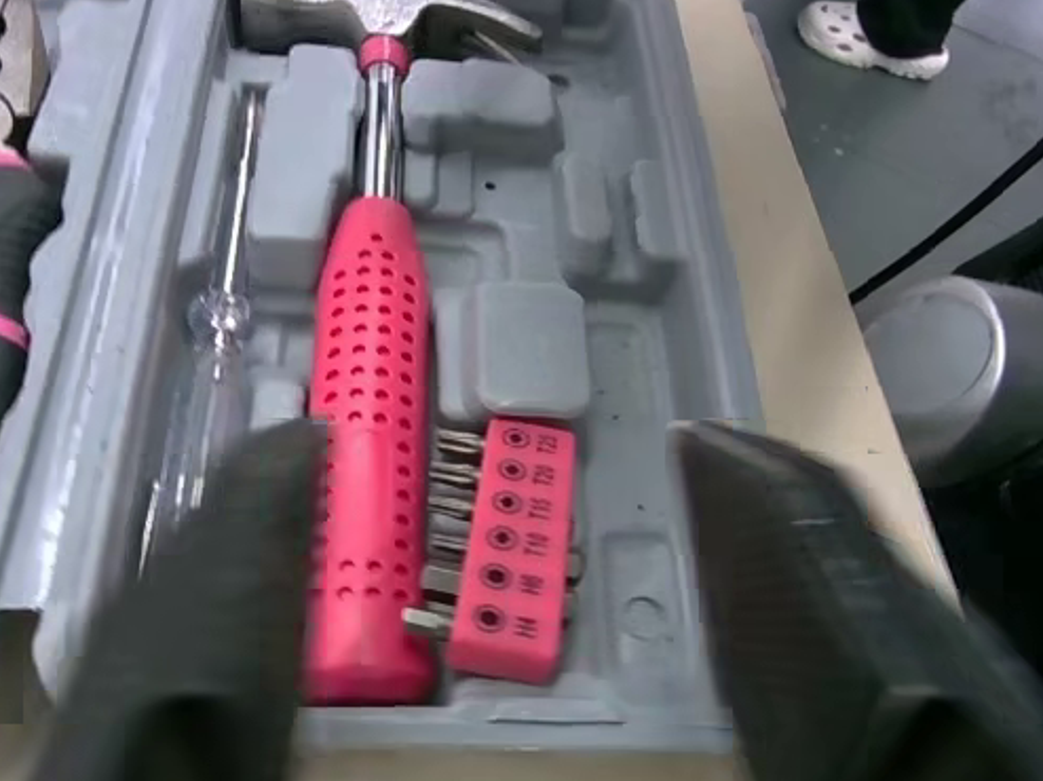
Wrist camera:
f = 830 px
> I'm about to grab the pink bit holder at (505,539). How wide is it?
1.8 cm
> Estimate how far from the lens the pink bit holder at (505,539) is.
14.2 cm
